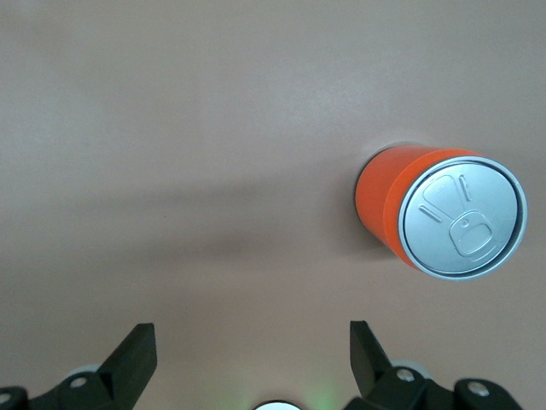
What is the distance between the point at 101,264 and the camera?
0.647 meters

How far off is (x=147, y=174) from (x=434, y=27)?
0.565 metres

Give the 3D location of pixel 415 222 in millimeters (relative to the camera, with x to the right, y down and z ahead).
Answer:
(182, 21, 425)

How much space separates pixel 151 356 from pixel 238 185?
48.0 centimetres

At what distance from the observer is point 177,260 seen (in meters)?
0.645

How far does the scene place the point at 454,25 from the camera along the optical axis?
552 mm

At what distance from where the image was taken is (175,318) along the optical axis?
672mm

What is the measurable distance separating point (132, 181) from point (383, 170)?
44.4 centimetres

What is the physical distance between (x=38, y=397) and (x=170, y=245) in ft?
1.782

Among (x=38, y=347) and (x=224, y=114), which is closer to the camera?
(x=224, y=114)

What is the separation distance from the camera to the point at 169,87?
0.577 meters

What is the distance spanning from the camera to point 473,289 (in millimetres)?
654

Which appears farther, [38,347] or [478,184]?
[38,347]

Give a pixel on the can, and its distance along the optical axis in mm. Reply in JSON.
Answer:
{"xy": [444, 218], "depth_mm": 424}

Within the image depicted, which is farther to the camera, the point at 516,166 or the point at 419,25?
the point at 516,166

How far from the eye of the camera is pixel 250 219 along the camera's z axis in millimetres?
627

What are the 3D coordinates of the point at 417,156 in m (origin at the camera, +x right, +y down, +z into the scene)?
(0.195, -0.068, 0.451)

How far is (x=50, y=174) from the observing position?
609mm
